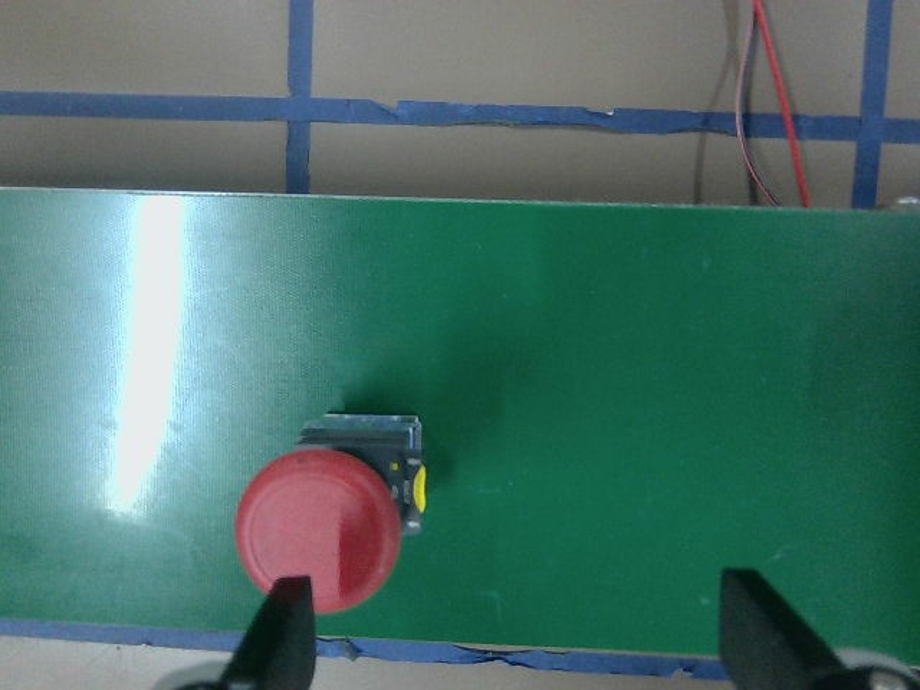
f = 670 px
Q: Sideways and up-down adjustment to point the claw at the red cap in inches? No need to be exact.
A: Left by 2 inches; up by 1 inch
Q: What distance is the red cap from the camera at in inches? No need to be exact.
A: 6 inches
